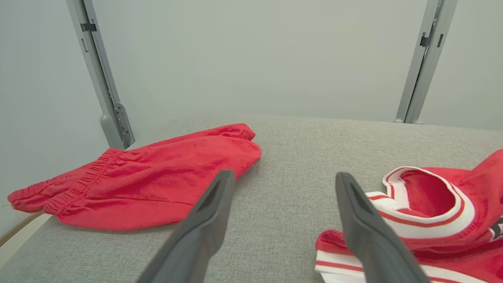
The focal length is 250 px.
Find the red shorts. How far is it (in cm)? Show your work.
Position in the image: (146, 169)
Edges: (20, 210), (255, 162)
Span in the image = sqrt((255 - 20)**2 + (210 - 162)**2) = 240 px
Real span ~ 28.2 cm
Depth = focal length * real span / span in the image = 250 * 28.2 / 240 = 29.4 cm
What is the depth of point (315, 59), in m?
0.768
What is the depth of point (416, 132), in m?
0.444
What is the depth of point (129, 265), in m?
0.220
